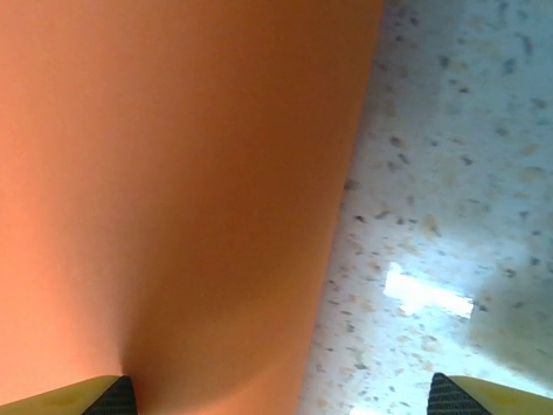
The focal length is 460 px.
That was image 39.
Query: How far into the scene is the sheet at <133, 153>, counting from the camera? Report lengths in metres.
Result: 0.076
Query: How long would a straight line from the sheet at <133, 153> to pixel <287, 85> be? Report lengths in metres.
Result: 0.028
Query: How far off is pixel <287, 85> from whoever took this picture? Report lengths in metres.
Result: 0.075
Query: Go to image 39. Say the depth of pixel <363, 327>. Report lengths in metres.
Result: 0.117
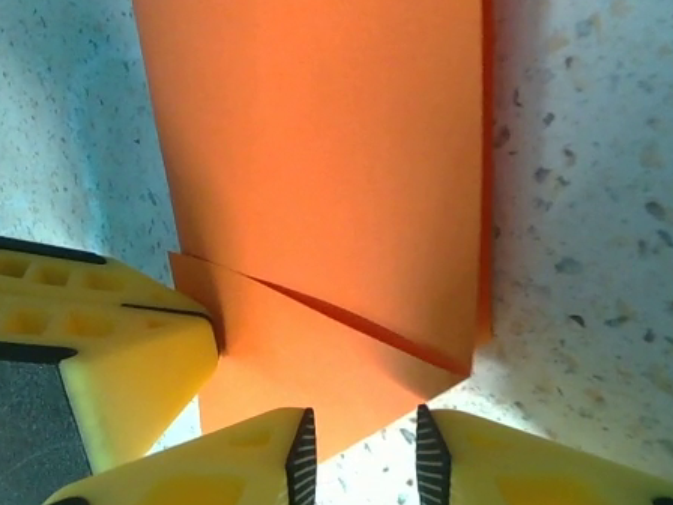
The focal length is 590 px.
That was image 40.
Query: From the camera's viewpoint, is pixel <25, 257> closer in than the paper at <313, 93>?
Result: No.
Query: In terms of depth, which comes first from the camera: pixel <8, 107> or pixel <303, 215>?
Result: pixel <303, 215>
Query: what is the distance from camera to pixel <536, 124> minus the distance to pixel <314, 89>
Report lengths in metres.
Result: -0.025
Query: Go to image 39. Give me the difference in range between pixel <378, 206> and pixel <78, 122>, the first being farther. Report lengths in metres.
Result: 0.028
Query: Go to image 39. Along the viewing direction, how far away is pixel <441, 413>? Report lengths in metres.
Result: 0.085
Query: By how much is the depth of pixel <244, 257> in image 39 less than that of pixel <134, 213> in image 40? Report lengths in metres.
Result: 0.093
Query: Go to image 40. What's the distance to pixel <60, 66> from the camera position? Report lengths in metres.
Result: 0.186
